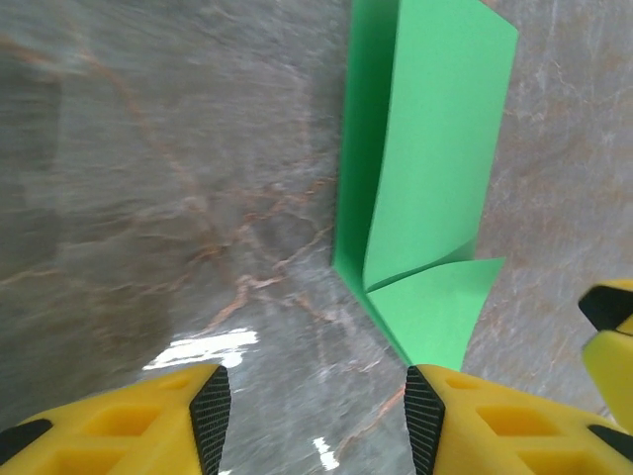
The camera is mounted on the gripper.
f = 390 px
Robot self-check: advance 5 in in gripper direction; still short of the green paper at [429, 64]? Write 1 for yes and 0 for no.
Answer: 0
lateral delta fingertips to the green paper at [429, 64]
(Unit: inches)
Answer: Around 1.5 in to the right.
